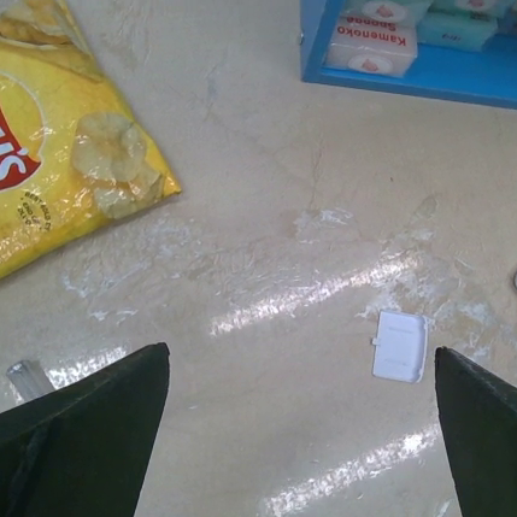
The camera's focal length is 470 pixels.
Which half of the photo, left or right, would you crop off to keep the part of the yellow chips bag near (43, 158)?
right
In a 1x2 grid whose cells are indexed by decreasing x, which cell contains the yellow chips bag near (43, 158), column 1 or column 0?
column 1
